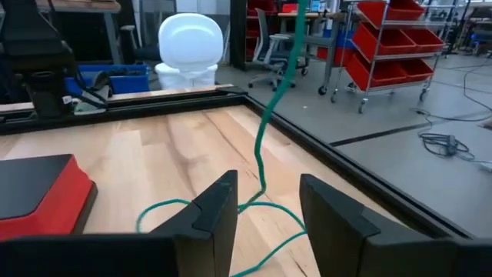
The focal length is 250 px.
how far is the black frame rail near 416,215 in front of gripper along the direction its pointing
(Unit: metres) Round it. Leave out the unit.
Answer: 0.10
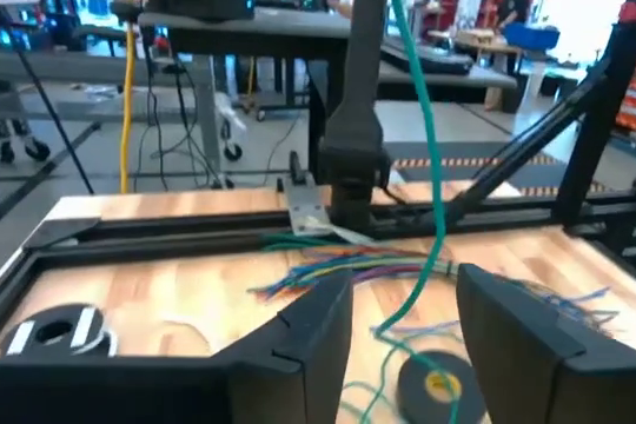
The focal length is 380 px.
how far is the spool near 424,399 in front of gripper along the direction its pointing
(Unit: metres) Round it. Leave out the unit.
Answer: 0.14
